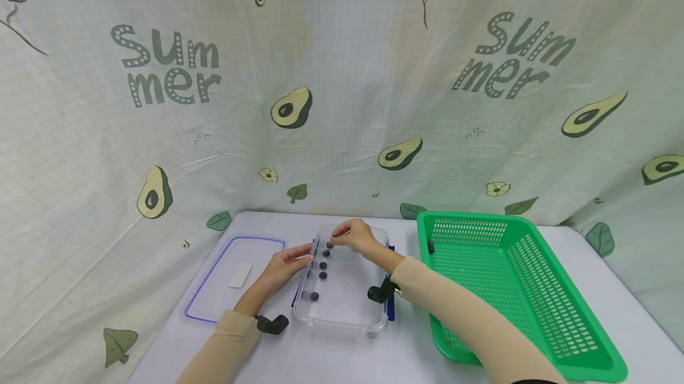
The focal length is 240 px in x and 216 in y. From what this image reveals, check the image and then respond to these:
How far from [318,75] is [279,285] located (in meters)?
0.471

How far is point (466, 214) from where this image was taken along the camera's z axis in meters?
0.608

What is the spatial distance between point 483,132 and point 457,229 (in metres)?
0.271

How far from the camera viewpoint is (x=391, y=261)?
440 millimetres

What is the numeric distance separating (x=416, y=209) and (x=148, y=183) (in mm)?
637

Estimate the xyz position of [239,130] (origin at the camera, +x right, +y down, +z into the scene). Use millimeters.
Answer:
(-228, -153, 549)

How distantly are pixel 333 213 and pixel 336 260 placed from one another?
17.9 cm

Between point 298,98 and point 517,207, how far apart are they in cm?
64.1

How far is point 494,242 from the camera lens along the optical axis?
623mm

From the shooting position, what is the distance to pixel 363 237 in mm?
482

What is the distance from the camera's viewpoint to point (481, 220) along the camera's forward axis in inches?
23.75

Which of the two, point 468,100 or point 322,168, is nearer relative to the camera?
point 468,100

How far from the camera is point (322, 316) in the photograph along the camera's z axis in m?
0.515

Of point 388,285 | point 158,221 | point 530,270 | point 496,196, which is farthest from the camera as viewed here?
point 496,196

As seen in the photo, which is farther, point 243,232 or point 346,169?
point 243,232

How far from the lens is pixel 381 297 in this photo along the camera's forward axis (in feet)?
1.408

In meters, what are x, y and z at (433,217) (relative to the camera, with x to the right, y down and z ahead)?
(0.232, 0.070, 0.615)

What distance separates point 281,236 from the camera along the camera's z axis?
688 millimetres

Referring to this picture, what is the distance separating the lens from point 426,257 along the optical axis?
524 mm

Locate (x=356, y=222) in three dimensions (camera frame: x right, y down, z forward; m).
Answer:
(0.034, 0.072, 0.529)

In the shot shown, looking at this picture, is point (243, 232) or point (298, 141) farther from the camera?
point (243, 232)

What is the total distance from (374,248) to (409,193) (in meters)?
0.265

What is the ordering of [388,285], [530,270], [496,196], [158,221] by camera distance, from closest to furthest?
[388,285] → [158,221] → [530,270] → [496,196]
